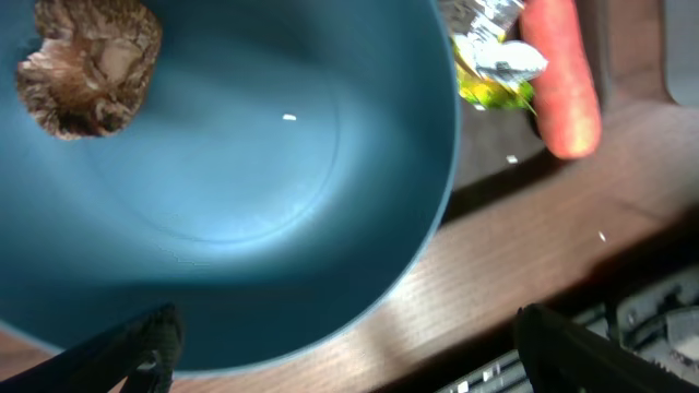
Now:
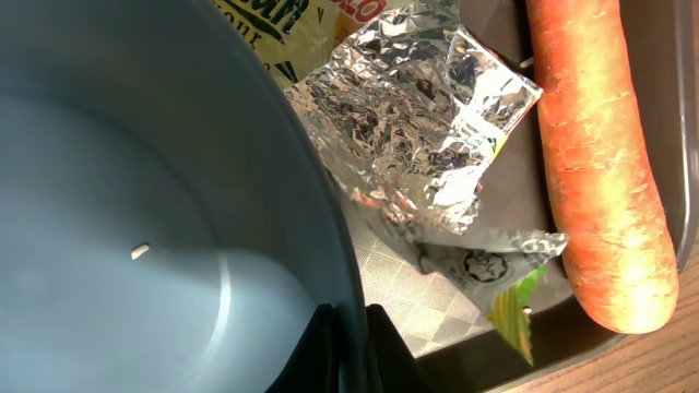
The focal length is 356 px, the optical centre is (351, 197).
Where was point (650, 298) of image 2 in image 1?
[585, 128]
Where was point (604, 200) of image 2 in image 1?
[560, 69]
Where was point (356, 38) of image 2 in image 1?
out of view
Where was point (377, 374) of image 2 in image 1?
on the gripper
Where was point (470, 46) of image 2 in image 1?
out of view
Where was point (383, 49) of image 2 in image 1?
out of view
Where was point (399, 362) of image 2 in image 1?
on the gripper
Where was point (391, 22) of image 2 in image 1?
out of view
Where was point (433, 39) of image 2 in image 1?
out of view
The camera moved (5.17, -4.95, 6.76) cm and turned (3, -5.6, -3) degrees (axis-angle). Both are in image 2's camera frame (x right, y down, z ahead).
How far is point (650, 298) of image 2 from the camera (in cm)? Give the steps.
Same point in image 1: (585, 128)
Lens distortion: small
Corrected for the turn = (585, 128) rotated by (-3, 5.6, 3) degrees = (639, 157)
Shift in y = 157 - 298 = -141 px
Pixels from centre = 157 - 197 = -40 px
Depth = (focal length * move down - pixels from centre * move ahead) / shift = (356 * (-4.95) - (-40) * 6.76) / (-141) = (-1762.2 - (-270.4)) / (-141) = -1491.8 / (-141) = 10.6 cm
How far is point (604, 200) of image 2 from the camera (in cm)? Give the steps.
Same point in image 1: (560, 69)
Lens distortion: small
Corrected for the turn = (560, 69) rotated by (-3, 5.6, 3) degrees = (612, 94)
Shift in y = 94 - 200 = -106 px
Pixels from centre = 94 - 197 = -103 px
Depth = (focal length * move down - pixels from centre * move ahead) / shift = (356 * (-4.95) - (-103) * 6.76) / (-106) = (-1762.2 - (-696.28)) / (-106) = -1065.92 / (-106) = 10.1 cm
